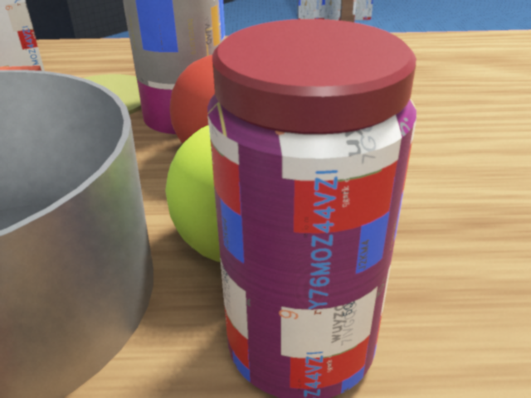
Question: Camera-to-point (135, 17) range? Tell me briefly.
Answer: Point (135, 17) lies at roughly 15 in from the camera.

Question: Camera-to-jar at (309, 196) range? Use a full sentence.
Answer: The jar at (309, 196) lies at roughly 6 in from the camera.

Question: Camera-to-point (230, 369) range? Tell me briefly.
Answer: Point (230, 369) lies at roughly 9 in from the camera.

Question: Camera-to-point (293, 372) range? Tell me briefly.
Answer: Point (293, 372) lies at roughly 8 in from the camera.

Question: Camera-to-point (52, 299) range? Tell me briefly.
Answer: Point (52, 299) lies at roughly 8 in from the camera.

